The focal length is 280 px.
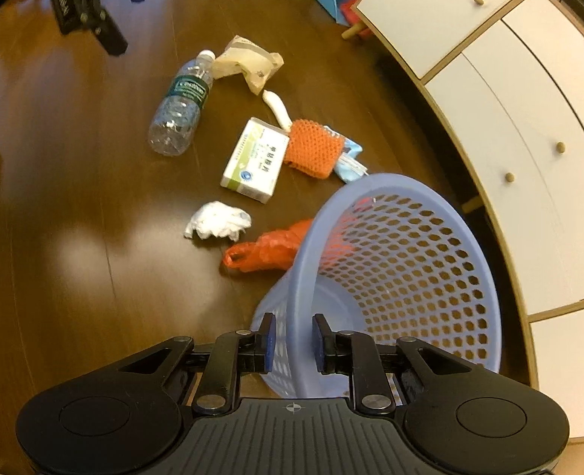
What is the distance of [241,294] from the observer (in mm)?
354

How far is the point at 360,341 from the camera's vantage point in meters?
0.087

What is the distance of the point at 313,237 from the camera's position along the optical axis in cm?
15.1

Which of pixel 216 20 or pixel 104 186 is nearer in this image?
pixel 104 186

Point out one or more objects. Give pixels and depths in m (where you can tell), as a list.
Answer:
- white medicine box (256,161): 0.398 m
- red plastic bag (264,248): 0.329 m
- clear plastic bottle (180,104)
- crumpled tissue (218,220): 0.337 m
- blue mesh basket (407,275)

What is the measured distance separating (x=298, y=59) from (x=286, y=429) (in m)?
0.733

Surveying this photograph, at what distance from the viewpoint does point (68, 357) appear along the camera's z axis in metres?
0.230

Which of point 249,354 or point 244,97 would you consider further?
point 244,97

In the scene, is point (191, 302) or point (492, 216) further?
point (492, 216)

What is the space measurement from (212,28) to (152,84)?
269mm

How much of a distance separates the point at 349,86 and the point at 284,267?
0.540 metres

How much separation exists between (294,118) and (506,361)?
2.660 ft

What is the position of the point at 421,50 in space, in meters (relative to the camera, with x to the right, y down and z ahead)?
(0.322, -0.474, 0.548)

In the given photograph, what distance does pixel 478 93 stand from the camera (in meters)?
0.468

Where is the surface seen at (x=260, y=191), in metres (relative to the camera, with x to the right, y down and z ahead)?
(-0.042, -0.063, 0.388)

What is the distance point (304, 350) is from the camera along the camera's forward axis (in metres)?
0.125

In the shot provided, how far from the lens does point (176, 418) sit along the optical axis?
1.84 inches

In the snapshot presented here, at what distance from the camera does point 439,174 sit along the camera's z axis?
0.687 m
